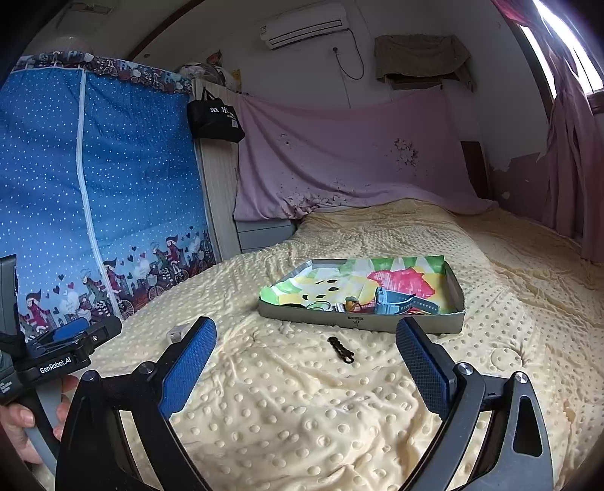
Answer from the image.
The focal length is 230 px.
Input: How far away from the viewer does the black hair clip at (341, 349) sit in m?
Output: 0.292 metres
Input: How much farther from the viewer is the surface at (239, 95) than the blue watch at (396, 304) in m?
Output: 1.329 metres
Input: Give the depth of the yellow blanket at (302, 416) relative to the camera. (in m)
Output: 0.186 metres
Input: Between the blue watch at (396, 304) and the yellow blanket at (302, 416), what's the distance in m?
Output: 0.222 metres
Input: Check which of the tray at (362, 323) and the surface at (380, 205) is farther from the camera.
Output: The surface at (380, 205)
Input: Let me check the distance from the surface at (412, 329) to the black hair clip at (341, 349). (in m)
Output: 0.220 metres
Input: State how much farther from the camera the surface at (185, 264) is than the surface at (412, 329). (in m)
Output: 0.992 metres
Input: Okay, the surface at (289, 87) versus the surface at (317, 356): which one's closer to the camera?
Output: The surface at (317, 356)
